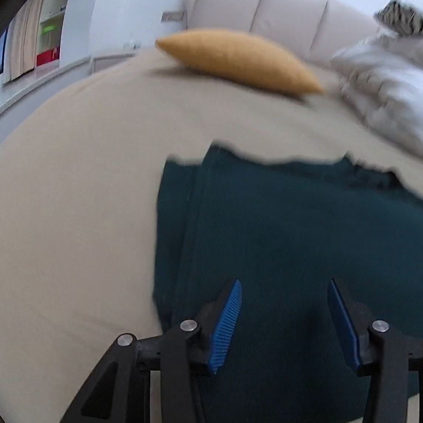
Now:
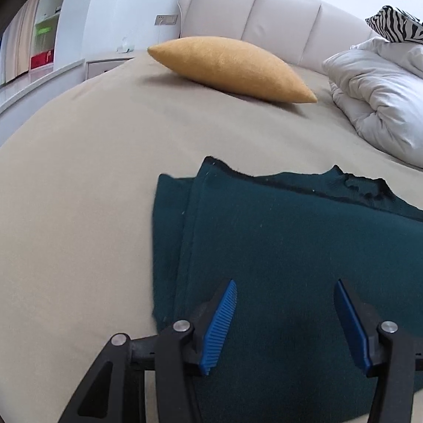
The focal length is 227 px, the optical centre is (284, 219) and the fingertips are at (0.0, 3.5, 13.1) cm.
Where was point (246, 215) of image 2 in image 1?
[252, 202]
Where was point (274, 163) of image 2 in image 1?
[283, 152]
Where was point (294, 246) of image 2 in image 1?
[302, 233]
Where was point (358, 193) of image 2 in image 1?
[369, 183]
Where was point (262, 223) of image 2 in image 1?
[270, 211]
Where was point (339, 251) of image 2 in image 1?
[349, 238]
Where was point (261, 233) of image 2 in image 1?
[268, 219]
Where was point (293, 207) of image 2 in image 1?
[302, 194]
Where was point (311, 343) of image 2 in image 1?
[317, 336]
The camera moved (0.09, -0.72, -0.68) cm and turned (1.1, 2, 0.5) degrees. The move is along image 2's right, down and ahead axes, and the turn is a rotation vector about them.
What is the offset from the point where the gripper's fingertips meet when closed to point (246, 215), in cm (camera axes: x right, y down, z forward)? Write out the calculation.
Match in image 1: (252, 202)
Lens distortion: small
Corrected for the turn = (252, 202) rotated by (-1.1, -2, -0.5) degrees = (244, 207)
Shift in y = 207 - 215 = -8 px, too small to triangulate
Depth ≈ 20.2 cm
Right of the camera = (x - centre x) * depth / focal length = (246 - 284) * 20.2 / 227 = -3.4 cm
Down from the camera = (y - centre y) * depth / focal length = (215 - 219) * 20.2 / 227 = -0.4 cm
From the fingertips = (right, down, depth) - fingertips = (-3.4, -0.4, 20.2) - (0.0, 3.5, 13.1) = (-3.4, -3.9, 7.1) cm
Between the fingers? no
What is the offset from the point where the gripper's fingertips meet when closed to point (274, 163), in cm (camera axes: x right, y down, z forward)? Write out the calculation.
Match in image 1: (283, 152)
Lens distortion: small
Corrected for the turn = (283, 152) rotated by (-1.1, -2, -0.5) degrees = (275, 157)
Shift in y = 157 - 163 = -6 px, too small to triangulate
Depth ≈ 29.7 cm
Right of the camera ≈ -1.4 cm
Down from the camera ≈ -7.5 cm
From the fingertips = (right, down, depth) - fingertips = (-1.4, -7.5, 29.7) - (0.0, 3.5, 13.1) = (-1.4, -11.0, 16.6) cm
Between the fingers? no
